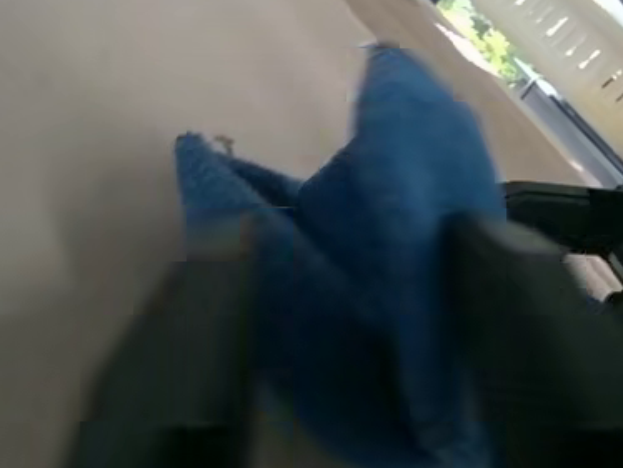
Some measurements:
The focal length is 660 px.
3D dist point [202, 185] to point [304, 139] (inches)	4
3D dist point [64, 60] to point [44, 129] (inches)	1
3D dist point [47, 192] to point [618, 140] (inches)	13
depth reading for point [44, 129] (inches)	5
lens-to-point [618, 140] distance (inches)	14
